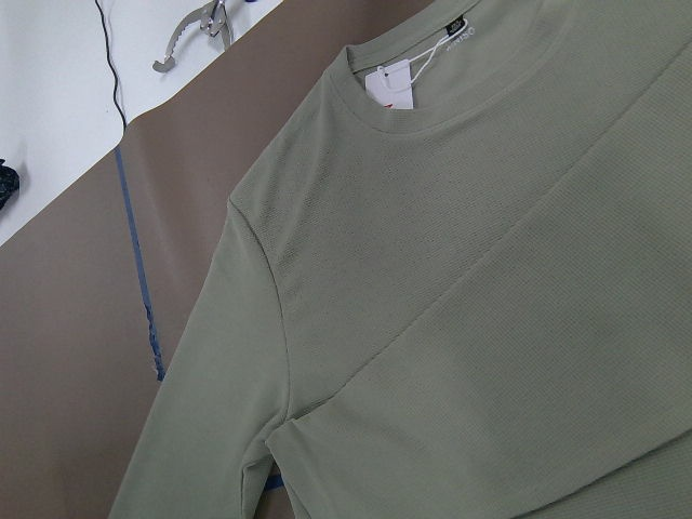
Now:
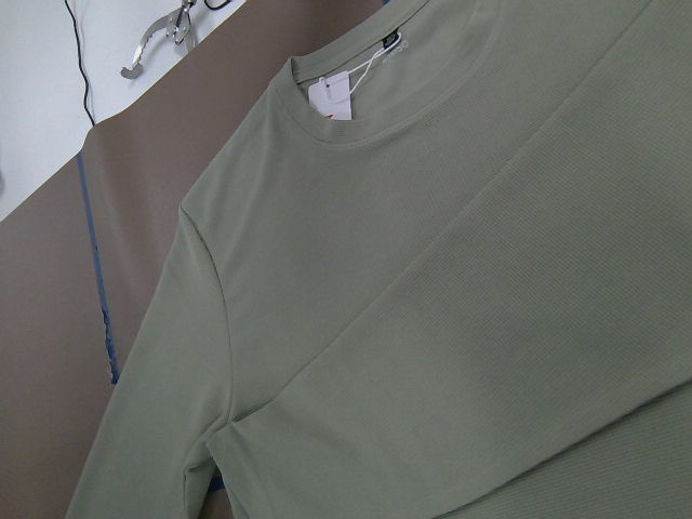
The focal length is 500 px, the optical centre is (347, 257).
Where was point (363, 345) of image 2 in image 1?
[432, 340]
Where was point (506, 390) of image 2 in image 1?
[591, 386]
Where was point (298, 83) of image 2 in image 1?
[355, 73]
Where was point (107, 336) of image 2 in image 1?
[151, 332]
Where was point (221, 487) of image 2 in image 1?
[278, 485]
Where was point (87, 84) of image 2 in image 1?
[116, 79]
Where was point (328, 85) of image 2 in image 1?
[386, 74]
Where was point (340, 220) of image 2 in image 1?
[403, 212]
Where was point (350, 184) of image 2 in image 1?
[414, 175]
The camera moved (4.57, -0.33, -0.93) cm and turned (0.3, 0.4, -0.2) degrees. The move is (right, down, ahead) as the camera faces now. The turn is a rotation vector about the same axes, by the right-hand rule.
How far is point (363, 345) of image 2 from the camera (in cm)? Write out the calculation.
Match in image 1: (432, 340)
Lens distortion: small
Without the rotation = (432, 340) rotated by (-0.3, -0.4, 0.2) degrees = (428, 343)
Disparity in x = 428 - 363 = 65 px
Pixels from centre = 428 - 347 = 81 px
Depth = (focal length * move right - pixels from centre * move ahead) / disparity = (500 * 4.57 - 81 * (-0.93)) / 65 = (2285 - (-75.33)) / 65 = 2360.33 / 65 = 36.3 cm
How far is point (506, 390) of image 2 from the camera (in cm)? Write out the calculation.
Match in image 1: (591, 386)
Lens distortion: small
Without the rotation = (591, 386) rotated by (-0.3, -0.4, 0.2) degrees = (587, 389)
Disparity in x = 587 - 506 = 81 px
Pixels from centre = 587 - 347 = 240 px
Depth = (focal length * move right - pixels from centre * move ahead) / disparity = (500 * 4.57 - 240 * (-0.93)) / 81 = (2285 - (-223.2)) / 81 = 2508.2 / 81 = 31.0 cm
